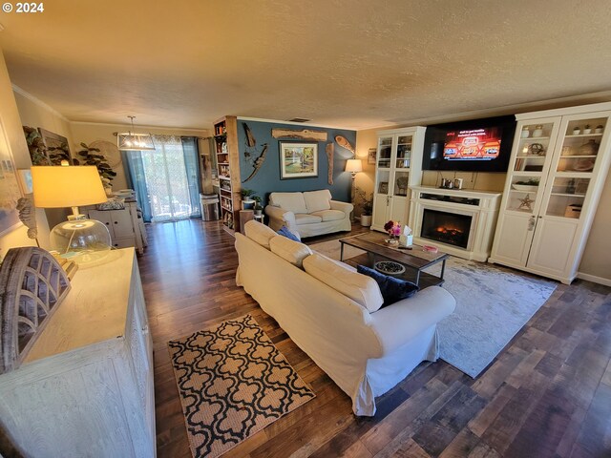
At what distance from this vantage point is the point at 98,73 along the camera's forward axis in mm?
2330

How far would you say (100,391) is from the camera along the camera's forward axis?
3.08ft

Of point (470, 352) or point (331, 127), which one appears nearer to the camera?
point (470, 352)

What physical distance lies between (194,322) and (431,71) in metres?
3.24

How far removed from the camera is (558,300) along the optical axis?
290 centimetres

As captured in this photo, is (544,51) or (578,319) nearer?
(544,51)

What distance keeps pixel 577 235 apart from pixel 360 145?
447 centimetres

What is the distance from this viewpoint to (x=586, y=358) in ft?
6.77

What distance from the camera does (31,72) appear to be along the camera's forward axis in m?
2.29

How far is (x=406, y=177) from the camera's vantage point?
5047mm

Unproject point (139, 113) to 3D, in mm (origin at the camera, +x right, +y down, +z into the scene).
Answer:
(-2781, -1947, 4238)

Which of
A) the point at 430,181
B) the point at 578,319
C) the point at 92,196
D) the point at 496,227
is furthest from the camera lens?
the point at 430,181

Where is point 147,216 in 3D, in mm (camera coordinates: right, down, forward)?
(-3963, -323, 6332)

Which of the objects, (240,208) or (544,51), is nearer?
(544,51)

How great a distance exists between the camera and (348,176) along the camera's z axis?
6.68 m

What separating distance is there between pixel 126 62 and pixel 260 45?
118 cm

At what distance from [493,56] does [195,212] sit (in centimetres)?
681

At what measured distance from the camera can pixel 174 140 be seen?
20.6 feet

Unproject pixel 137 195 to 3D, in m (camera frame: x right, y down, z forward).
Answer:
(-4.00, -0.81, 6.03)

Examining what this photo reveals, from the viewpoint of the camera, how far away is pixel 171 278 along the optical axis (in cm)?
339

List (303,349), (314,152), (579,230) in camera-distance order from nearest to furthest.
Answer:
(303,349), (579,230), (314,152)

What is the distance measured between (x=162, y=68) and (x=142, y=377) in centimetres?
236

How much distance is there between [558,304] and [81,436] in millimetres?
4089
